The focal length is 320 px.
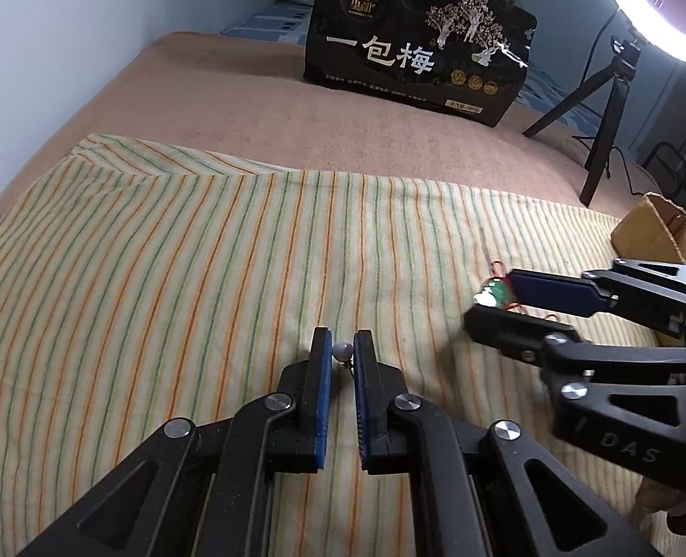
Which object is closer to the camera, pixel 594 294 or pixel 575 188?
pixel 594 294

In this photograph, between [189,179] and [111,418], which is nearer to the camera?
[111,418]

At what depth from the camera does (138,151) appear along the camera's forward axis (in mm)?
173

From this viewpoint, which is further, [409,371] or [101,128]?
[101,128]

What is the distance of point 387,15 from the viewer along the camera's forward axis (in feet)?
0.754

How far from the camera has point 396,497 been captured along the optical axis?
0.336ft

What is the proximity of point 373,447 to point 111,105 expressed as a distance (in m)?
0.326

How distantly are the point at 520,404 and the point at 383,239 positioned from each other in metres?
0.113

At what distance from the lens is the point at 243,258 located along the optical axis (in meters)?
0.148

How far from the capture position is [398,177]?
0.705 ft

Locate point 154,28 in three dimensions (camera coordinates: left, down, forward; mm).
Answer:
(244, -317, 269)

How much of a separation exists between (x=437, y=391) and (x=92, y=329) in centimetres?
15.2

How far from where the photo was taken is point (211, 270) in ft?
0.461

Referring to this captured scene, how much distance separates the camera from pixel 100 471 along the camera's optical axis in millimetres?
81

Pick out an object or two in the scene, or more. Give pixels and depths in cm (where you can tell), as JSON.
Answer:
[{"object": "pendant", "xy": [494, 291], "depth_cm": 15.0}, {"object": "black tripod", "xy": [602, 134], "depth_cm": 24.1}, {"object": "small white pearl bead", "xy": [343, 349], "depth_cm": 11.6}, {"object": "tan bed cover", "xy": [232, 98], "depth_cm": 24.0}, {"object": "black snack bag", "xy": [418, 40], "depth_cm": 24.8}, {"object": "cardboard box", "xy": [655, 235]}]

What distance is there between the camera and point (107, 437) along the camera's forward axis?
0.090m

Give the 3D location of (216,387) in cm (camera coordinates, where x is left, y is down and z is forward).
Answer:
(4.8, 4.3, 11.3)

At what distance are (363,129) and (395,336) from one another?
179mm
